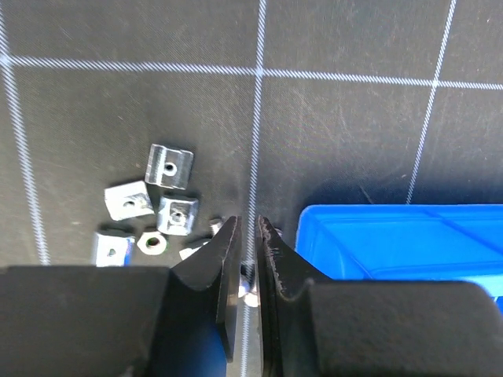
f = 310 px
the hex nut located at <152, 243>, width
Answer in cm. Tell me briefly. -> Somewhere near 1.6 cm.
How far off is the hex nut located at <152, 243> from whoever took this picture? Answer in cm. Tell me briefly. -> Close to 16.6 cm.
